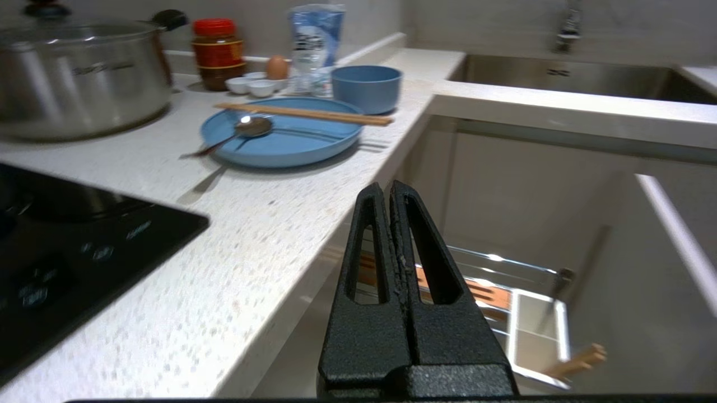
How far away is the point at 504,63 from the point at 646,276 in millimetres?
774

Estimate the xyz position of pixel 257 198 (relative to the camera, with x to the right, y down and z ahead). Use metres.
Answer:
(-0.102, -0.008, 0.369)

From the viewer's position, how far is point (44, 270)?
0.274 metres

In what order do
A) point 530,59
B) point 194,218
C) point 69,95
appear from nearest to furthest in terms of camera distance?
point 194,218
point 69,95
point 530,59

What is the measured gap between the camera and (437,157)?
0.746m

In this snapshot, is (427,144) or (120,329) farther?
(427,144)

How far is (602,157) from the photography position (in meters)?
0.625

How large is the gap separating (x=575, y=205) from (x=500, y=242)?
17.0cm

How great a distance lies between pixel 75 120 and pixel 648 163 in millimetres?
879

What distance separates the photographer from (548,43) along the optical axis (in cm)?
109.2

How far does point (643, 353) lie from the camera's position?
457 millimetres

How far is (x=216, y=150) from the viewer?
412 millimetres

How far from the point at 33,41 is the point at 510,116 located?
27.12 inches

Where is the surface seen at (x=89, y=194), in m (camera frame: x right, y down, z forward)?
(-0.274, -0.012, 0.367)

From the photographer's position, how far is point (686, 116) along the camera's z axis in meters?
0.554

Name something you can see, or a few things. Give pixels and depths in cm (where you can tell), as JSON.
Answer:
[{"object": "plate", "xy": [280, 140], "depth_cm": 48.2}, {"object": "rack", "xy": [493, 291]}]

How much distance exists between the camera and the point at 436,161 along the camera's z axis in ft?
2.466

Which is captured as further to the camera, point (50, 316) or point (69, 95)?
point (69, 95)
